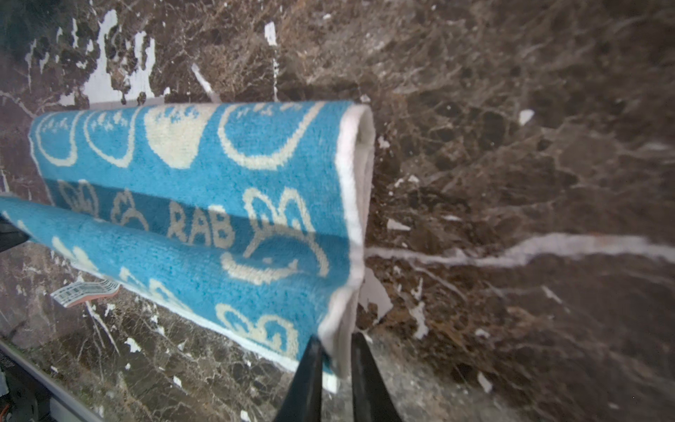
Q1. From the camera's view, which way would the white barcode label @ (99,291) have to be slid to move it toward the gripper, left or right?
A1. Right

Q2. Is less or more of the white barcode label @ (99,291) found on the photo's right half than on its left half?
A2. Less

